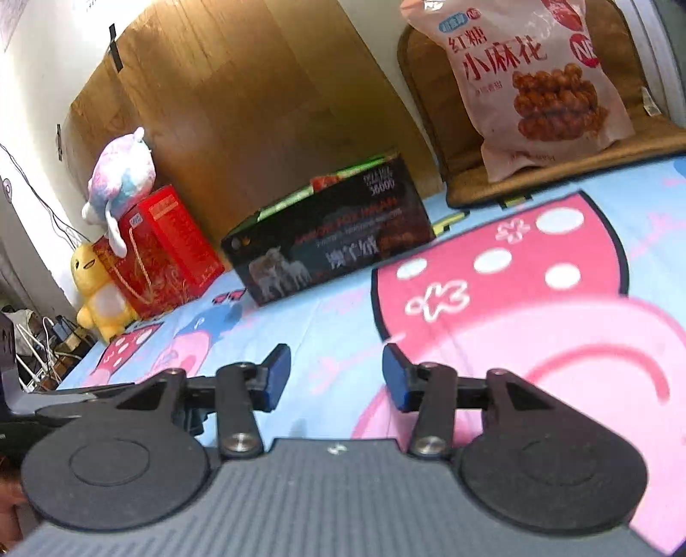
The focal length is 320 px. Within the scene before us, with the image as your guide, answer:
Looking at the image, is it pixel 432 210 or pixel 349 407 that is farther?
pixel 432 210

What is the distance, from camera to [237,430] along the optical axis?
0.198 ft

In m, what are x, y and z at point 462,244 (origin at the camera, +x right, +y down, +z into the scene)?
(0.099, -0.025, 0.233)

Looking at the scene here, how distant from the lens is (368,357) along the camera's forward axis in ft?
0.581

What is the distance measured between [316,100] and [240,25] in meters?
0.158

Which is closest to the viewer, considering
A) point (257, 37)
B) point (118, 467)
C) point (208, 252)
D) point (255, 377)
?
point (118, 467)

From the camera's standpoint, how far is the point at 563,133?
234 millimetres

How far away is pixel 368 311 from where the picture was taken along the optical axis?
0.716 feet

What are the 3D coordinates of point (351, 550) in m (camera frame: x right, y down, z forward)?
(0.002, 0.037, 0.032)

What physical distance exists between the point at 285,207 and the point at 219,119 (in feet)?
0.818

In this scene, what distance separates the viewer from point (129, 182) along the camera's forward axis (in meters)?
0.407

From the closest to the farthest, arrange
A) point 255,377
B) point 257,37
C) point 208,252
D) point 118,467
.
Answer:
point 118,467 → point 255,377 → point 257,37 → point 208,252

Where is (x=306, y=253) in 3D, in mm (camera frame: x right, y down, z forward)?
(-25, -21, 284)

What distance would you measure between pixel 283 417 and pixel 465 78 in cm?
33.6

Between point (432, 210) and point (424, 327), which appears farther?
point (432, 210)

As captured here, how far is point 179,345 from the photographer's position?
333 mm

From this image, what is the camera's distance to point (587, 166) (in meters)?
0.206

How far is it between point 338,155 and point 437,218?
17.2 cm

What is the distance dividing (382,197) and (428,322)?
0.392 ft

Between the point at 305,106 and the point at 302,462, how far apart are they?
40.5cm

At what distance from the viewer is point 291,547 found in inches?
1.27

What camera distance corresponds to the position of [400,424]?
0.127m

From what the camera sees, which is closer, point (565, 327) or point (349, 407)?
point (565, 327)
